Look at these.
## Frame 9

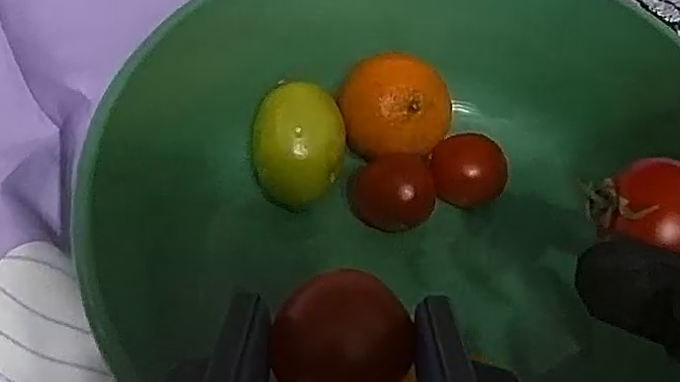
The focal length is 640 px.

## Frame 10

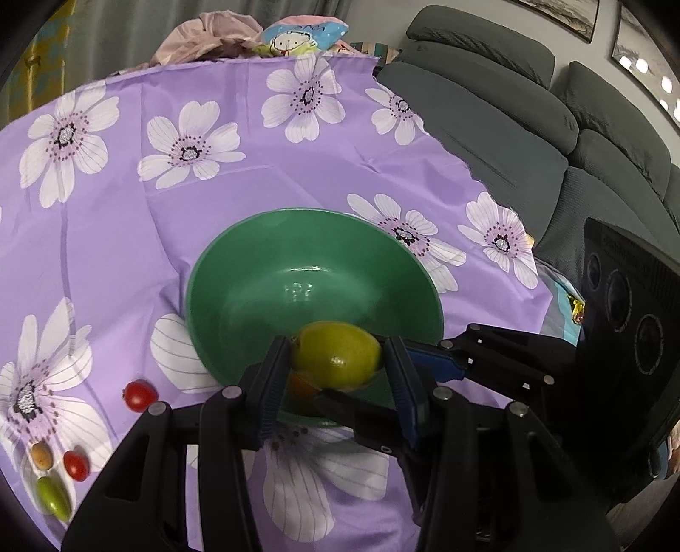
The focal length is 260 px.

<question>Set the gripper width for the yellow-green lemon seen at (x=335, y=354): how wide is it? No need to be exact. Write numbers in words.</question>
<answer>four centimetres</answer>
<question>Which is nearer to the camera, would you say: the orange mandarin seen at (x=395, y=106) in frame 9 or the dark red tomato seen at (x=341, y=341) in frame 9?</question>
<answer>the dark red tomato</answer>
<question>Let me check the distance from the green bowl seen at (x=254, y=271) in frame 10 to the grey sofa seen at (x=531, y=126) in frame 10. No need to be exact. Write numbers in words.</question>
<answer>eighty-five centimetres</answer>
